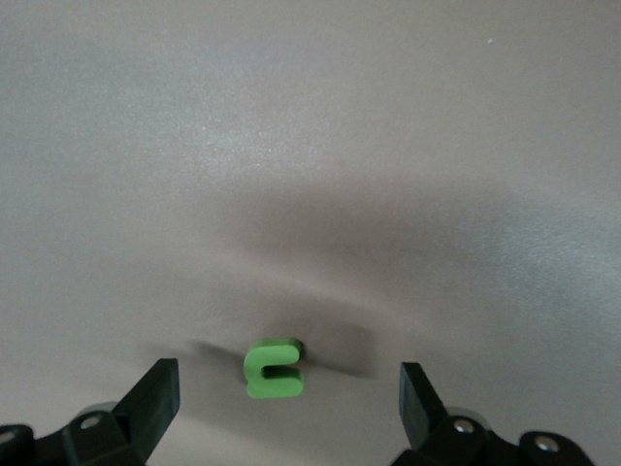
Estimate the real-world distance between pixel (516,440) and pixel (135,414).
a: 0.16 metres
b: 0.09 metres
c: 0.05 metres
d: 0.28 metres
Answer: a
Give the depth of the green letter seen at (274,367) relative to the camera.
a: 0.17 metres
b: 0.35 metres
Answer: a
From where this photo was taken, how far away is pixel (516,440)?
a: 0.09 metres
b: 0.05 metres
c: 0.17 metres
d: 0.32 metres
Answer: c
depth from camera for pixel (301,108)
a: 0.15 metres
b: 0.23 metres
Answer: a
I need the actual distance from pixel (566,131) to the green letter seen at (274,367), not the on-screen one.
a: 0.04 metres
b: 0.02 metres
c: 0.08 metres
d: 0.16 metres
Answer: d
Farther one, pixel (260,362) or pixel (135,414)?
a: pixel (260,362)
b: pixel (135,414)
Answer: a
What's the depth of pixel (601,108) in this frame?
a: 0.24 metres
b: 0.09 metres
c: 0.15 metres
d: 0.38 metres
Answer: c
